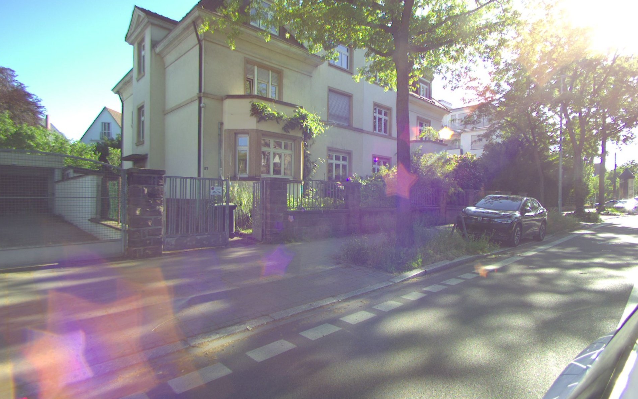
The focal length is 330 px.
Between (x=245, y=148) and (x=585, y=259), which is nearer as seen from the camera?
(x=585, y=259)

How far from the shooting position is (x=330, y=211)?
10799 millimetres

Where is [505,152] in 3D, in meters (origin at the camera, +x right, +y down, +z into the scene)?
(15.02, -3.63, 26.93)

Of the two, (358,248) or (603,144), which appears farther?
(603,144)

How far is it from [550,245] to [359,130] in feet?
37.5

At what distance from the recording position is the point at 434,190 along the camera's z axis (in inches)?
636

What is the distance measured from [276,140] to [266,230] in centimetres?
713

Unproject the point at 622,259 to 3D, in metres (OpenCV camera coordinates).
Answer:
(7.49, 1.43, 8.34)

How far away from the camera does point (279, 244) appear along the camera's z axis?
8.89m

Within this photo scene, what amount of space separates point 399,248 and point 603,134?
36458 millimetres

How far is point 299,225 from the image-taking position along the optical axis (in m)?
9.93

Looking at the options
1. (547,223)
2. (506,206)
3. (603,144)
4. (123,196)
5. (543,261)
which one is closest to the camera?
(123,196)

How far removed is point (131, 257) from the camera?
22.3 feet

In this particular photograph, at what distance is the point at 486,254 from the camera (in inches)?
350

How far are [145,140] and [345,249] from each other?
12856 mm

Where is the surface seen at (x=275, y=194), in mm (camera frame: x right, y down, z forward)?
(-1235, -129, 9316)

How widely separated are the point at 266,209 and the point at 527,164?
79.6 feet

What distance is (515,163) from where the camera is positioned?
93.0 feet

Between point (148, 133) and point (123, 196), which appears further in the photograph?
point (148, 133)

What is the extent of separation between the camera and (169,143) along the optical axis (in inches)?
618

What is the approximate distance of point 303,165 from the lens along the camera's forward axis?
52.2ft

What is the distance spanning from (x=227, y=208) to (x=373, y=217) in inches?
234

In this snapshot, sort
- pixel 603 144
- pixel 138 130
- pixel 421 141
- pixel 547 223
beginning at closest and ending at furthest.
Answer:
pixel 547 223
pixel 138 130
pixel 421 141
pixel 603 144
